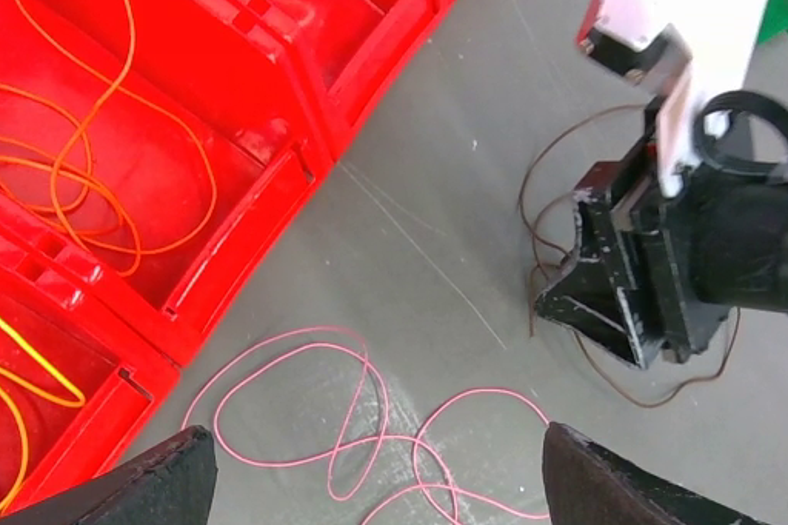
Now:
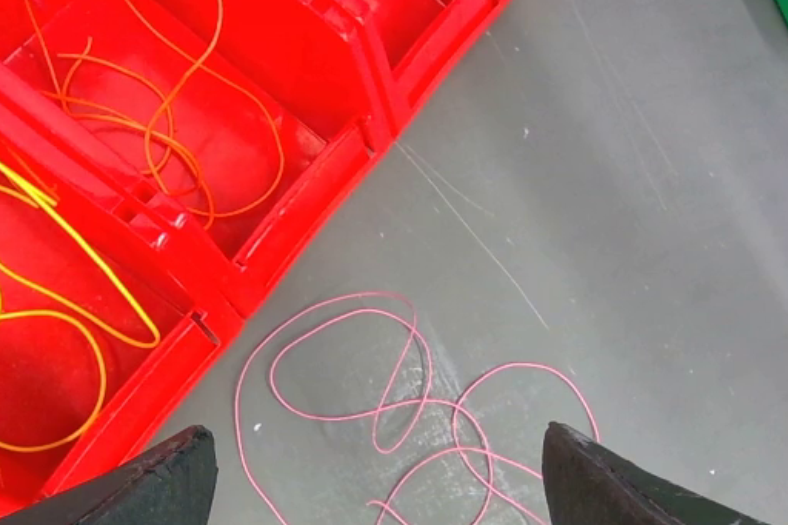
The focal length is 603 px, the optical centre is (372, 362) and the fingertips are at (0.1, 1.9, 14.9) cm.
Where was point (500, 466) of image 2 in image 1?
[465, 499]
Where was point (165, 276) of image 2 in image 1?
[84, 334]
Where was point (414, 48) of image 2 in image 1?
[353, 62]
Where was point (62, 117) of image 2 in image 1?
out of view
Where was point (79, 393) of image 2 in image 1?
out of view
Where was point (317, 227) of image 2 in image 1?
[256, 261]
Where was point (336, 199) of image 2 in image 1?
[275, 230]
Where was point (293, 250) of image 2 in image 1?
[230, 289]
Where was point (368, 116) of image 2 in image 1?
[304, 139]
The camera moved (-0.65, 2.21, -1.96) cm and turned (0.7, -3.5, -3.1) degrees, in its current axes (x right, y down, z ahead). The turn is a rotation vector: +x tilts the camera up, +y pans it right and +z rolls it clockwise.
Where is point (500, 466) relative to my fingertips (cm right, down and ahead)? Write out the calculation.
Match in image 1: (465, 499)
Lens distortion: small
With the camera's turn undone = (465, 499) rotated by (-0.7, 3.5, 3.1) degrees = (496, 514)
Disparity in y = 514 - 466 = 48 px
Pixels from centre = 514 - 362 = 152 px
Depth = (focal length * move down - pixels from centre * move ahead) / disparity = (603 * 2.21 - 152 * (-1.96)) / 48 = (1332.63 - (-297.92)) / 48 = 1630.55 / 48 = 34.0 cm
Right of the camera = (x - centre x) * depth / focal length = (500 - 372) * 34.0 / 603 = 7.2 cm
Down from the camera = (y - centre y) * depth / focal length = (466 - 362) * 34.0 / 603 = 5.9 cm
From the fingertips = (right, down, depth) - fingertips = (7.2, 5.9, 34.0) - (0.1, 1.9, 14.9) = (7.1, 4.0, 19.1) cm
Would the fingertips close on that exact spot? no
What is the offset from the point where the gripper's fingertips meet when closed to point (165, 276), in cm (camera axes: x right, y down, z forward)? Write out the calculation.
Match in image 1: (84, 334)
Lens distortion: small
With the camera's turn undone = (84, 334) rotated by (-0.7, 3.5, 3.1) degrees = (130, 328)
Disparity in y = 328 - 276 = 52 px
Pixels from centre = 328 - 362 = -34 px
Depth = (focal length * move down - pixels from centre * move ahead) / disparity = (603 * 2.21 - (-34) * (-1.96)) / 52 = (1332.63 - 66.64) / 52 = 1265.99 / 52 = 24.3 cm
Right of the camera = (x - centre x) * depth / focal length = (165 - 372) * 24.3 / 603 = -8.3 cm
Down from the camera = (y - centre y) * depth / focal length = (276 - 362) * 24.3 / 603 = -3.5 cm
From the fingertips = (right, down, depth) - fingertips = (-8.3, -3.5, 24.3) - (0.1, 1.9, 14.9) = (-8.4, -5.4, 9.4) cm
Would the fingertips close on that exact spot? no
